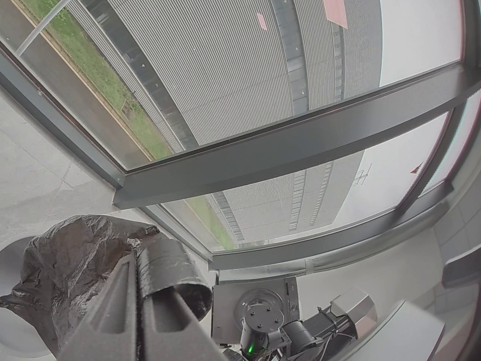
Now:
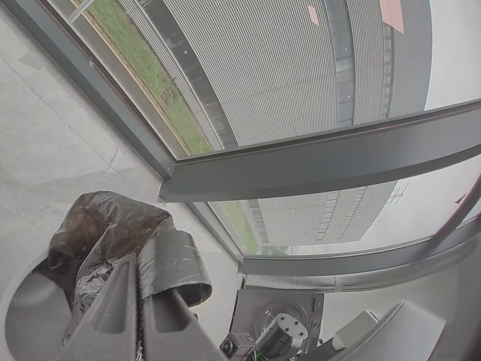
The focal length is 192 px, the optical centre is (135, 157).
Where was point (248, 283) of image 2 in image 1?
[221, 279]
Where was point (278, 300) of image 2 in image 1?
[253, 290]
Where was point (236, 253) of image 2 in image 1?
[204, 251]
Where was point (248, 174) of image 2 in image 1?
[185, 175]
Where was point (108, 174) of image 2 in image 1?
[62, 188]
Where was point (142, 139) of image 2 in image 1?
[90, 155]
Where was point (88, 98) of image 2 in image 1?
[40, 123]
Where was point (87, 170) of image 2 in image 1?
[42, 186]
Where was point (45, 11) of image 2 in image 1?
out of view
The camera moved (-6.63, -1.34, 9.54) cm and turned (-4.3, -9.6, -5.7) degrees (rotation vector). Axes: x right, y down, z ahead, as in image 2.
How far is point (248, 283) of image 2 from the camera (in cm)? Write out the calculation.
Same point in image 1: (221, 279)
Lens distortion: too large to triangulate
Estimated depth ≈ 154.9 cm
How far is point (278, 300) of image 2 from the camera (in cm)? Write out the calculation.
Same point in image 1: (253, 290)
Lens distortion: too large to triangulate
Estimated depth ≈ 118.0 cm
